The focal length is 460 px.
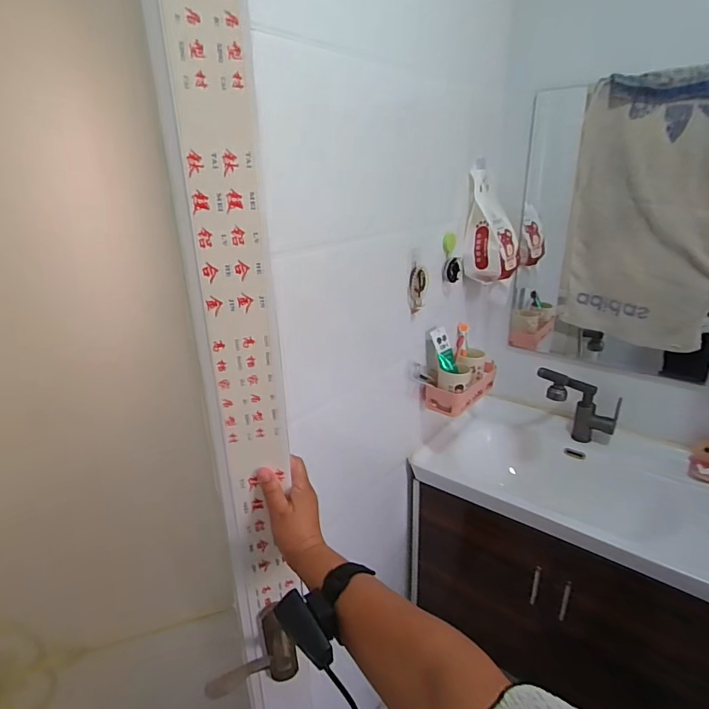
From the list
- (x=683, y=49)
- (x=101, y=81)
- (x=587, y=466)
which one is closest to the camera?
(x=101, y=81)

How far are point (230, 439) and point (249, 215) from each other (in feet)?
0.793

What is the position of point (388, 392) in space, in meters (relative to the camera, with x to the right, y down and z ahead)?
(0.099, 0.110, 1.320)

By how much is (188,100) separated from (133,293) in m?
0.435

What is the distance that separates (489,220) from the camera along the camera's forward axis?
4.034 ft

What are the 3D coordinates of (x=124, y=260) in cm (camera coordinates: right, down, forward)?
(-36.6, -15.0, 72.9)

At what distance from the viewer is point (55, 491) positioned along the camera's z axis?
678mm

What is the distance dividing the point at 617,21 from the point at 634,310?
2.439 feet

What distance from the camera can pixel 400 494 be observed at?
1.312 m

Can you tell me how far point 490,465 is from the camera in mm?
1353

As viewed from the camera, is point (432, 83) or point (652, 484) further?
point (432, 83)

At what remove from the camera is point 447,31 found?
132.3cm

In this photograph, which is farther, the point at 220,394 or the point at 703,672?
the point at 703,672

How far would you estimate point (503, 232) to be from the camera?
1.276 meters

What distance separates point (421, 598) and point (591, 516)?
55.5 centimetres

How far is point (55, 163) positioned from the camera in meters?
0.650

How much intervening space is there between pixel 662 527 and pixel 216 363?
1.148m

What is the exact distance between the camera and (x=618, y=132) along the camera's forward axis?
1109mm

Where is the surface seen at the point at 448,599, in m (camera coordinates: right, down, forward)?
(0.282, 0.732, 1.369)

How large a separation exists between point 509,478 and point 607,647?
455mm

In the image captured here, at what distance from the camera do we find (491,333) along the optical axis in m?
1.557

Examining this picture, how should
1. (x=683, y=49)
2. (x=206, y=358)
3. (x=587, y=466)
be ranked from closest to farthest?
1. (x=206, y=358)
2. (x=683, y=49)
3. (x=587, y=466)

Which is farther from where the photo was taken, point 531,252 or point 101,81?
point 531,252
